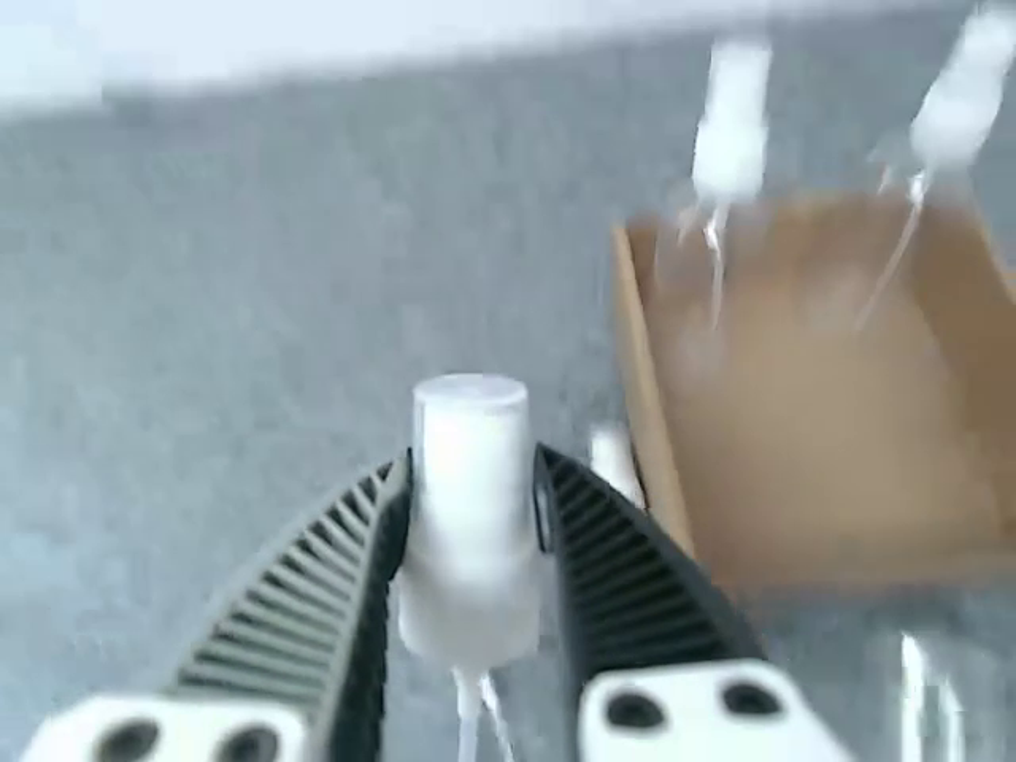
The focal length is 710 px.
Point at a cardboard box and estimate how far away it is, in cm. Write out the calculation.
Pixel: (837, 453)
Edge pixels: (810, 198), (826, 582)
Span in pixels = √((826 - 810)² + (582 - 198)²) = 384 px
Physical span ≈ 18.0 cm
Distance from the camera = focal length × physical span / span in pixels = 710 × 18.0 / 384 = 33.3 cm
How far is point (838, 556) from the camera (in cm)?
32.0
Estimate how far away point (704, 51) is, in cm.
48.8
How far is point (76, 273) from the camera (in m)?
0.424
